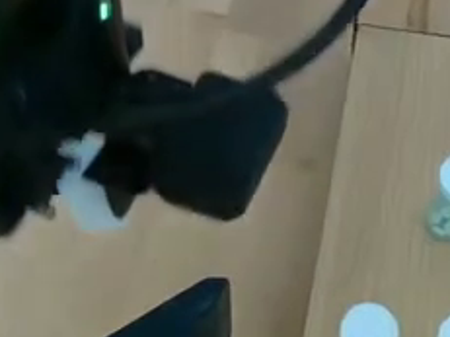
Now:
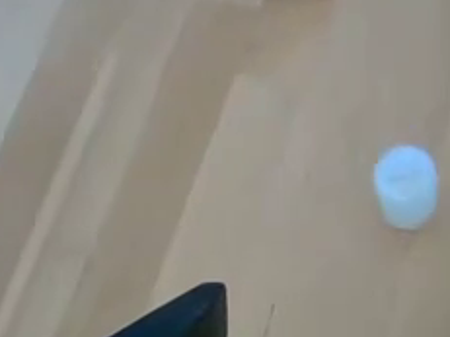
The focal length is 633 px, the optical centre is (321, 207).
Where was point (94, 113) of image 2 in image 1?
out of view
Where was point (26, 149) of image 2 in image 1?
out of view
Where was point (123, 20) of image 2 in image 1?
out of view
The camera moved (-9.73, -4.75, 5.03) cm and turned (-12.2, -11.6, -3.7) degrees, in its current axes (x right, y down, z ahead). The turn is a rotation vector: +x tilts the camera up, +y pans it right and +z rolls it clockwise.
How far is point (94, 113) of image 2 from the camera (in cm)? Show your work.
In image 1: out of view, so can't triangulate
Estimated depth ~ 42.0 cm
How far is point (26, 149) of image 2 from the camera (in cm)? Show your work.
In image 1: out of view, so can't triangulate
Estimated depth ~ 42.2 cm
